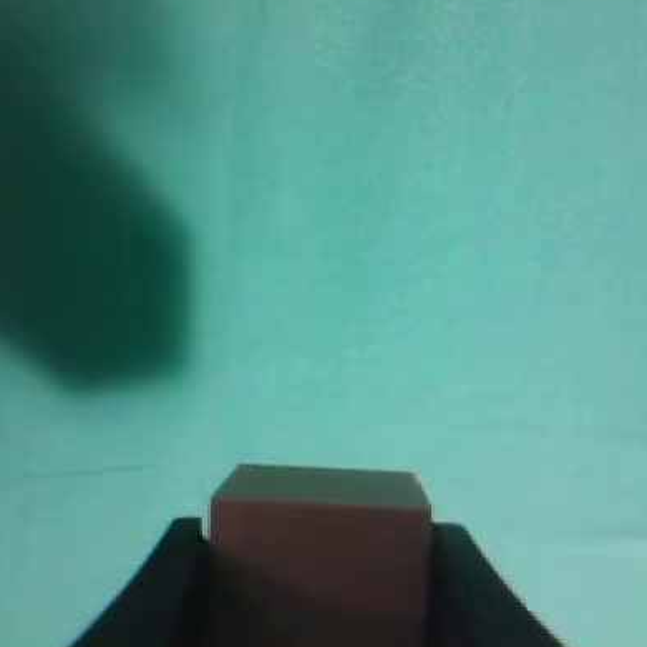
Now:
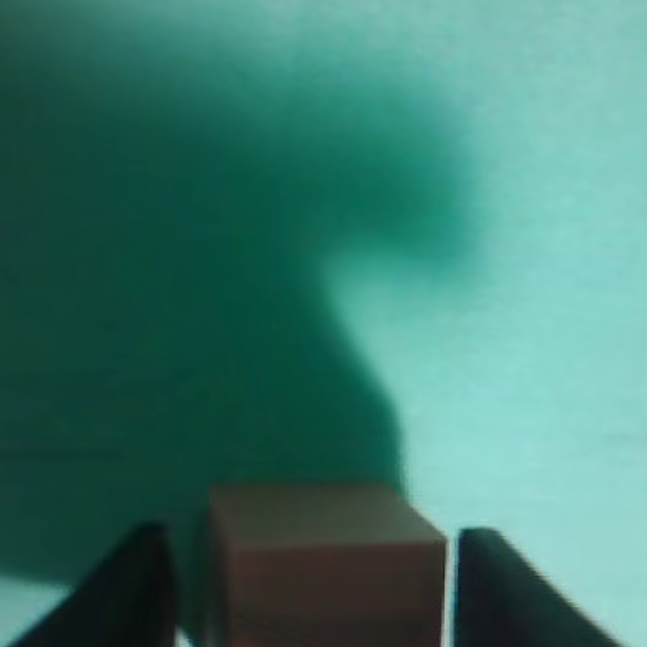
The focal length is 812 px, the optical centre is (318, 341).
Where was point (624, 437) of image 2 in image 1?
[489, 424]
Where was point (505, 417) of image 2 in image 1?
[402, 417]
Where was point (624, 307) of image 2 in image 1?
[479, 332]
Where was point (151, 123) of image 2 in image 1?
[136, 238]
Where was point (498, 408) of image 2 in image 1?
[396, 412]
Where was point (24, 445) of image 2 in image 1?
[65, 465]
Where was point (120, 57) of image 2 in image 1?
[111, 196]
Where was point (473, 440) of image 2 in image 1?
[381, 436]
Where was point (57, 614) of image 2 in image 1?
on the gripper
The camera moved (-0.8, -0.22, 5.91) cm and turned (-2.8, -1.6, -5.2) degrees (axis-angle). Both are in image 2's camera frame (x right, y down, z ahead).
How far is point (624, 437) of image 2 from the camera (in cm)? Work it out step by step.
In image 1: (489, 424)
Lens distortion: small
Without the rotation = (489, 424) rotated by (2.8, 1.6, 5.2) degrees = (506, 401)
Shift in x = 506 - 624 = -118 px
Pixels from centre = 506 - 318 = 188 px
Depth = (focal length * move right - pixels from centre * move ahead) / shift = (812 * (-0.8) - 188 * 5.91) / (-118) = (-649.6 - 1111.08) / (-118) = -1760.68 / (-118) = 14.9 cm
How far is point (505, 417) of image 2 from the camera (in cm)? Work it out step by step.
In image 1: (402, 417)
Lens distortion: small
Without the rotation = (402, 417) rotated by (2.8, 1.6, 5.2) degrees = (419, 386)
Shift in x = 419 - 505 = -86 px
Pixels from centre = 419 - 318 = 101 px
Depth = (focal length * move right - pixels from centre * move ahead) / shift = (812 * (-0.8) - 101 * 5.91) / (-86) = (-649.6 - 596.91) / (-86) = -1246.51 / (-86) = 14.5 cm
